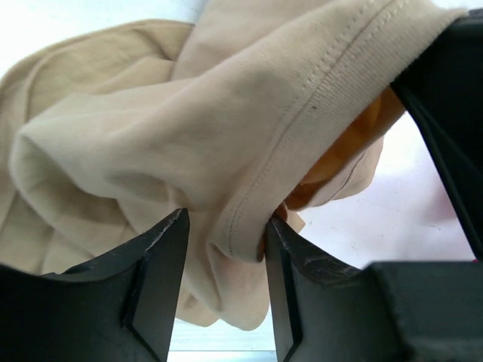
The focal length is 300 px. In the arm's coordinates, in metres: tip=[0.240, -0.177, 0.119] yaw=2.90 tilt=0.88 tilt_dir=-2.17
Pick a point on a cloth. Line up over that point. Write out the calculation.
Cloth: pixel (240, 117)
Going straight down, the gripper lands at: (225, 217)
Error right in the picture ~ -0.008 m, after correcting for the viewing angle (in raw pixels, the point is right of the landing spot)
Error up in the picture ~ 0.044 m
Picture right, in the arm's axes = (cos(yaw), sin(yaw)) = (cos(2.90), sin(2.90)) = (-0.971, 0.239)
Picture up, in the arm's axes = (-sin(yaw), cos(yaw)) = (-0.239, -0.971)
Move = error right * picture right + error up * picture up = -0.008 * (-0.971, 0.239) + 0.044 * (-0.239, -0.971) = (-0.003, -0.045) m
Goal = tip + move = (0.240, -0.177) + (-0.003, -0.045) = (0.237, -0.222) m
Length of the move = sqrt((-0.003)**2 + (-0.045)**2) = 0.045 m
Lined up before the move (within 0.02 m)? 0.045 >= 0.02, so no
